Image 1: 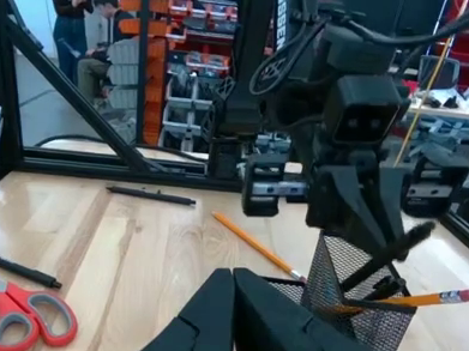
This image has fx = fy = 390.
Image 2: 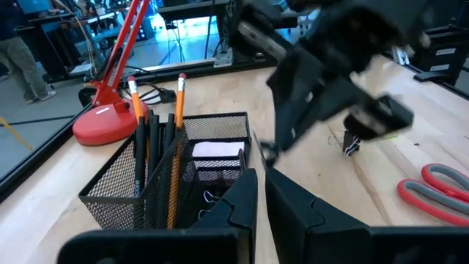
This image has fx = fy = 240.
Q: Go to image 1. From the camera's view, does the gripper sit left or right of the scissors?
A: Right
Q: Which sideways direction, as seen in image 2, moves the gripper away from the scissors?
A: Left
